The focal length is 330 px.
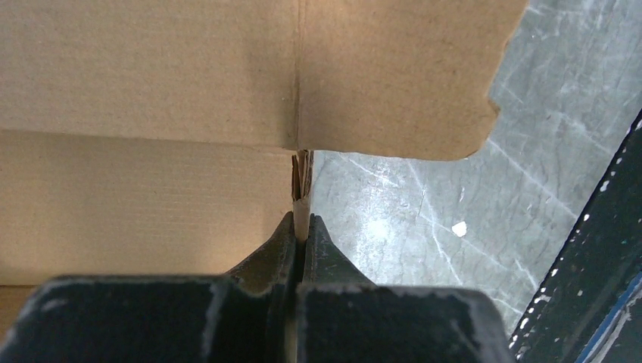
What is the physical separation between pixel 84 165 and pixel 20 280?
0.265 ft

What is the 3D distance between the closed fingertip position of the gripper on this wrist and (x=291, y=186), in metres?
0.021

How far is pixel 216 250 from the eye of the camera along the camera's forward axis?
17.5 cm

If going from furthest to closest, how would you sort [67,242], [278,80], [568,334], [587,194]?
[568,334] → [587,194] → [67,242] → [278,80]

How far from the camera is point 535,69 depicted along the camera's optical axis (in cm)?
16.2

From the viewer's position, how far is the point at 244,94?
0.286 feet

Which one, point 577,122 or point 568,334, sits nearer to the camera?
point 577,122

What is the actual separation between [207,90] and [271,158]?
0.233 ft

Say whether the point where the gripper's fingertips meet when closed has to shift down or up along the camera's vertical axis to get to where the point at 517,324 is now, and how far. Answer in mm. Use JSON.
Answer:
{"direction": "down", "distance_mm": 80}

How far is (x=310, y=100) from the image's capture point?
8.4 cm

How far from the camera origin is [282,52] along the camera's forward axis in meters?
0.080

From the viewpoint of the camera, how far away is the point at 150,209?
0.163m

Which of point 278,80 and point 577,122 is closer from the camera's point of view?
point 278,80

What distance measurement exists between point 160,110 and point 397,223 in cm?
13.7

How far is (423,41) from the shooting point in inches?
2.83

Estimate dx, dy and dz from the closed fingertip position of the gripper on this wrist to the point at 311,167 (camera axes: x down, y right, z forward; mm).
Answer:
(-25, 2, 10)

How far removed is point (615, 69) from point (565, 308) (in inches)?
6.14

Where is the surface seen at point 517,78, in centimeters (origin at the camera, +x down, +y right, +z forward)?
(-5.3, 9.9, 16.3)

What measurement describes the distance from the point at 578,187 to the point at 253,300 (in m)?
0.219

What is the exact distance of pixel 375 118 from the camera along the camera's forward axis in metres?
0.083

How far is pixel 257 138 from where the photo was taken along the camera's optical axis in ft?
0.313

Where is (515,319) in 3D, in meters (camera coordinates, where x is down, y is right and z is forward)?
(0.094, 0.135, 0.223)

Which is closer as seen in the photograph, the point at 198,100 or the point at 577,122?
the point at 198,100

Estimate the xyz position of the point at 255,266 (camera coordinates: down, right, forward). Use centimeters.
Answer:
(2.2, -1.7, 8.6)

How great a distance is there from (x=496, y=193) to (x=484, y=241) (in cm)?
3.2

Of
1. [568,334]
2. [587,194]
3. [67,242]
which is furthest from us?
[568,334]

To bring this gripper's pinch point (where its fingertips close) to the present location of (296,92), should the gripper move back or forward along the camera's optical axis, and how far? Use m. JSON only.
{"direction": "back", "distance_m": 0.065}
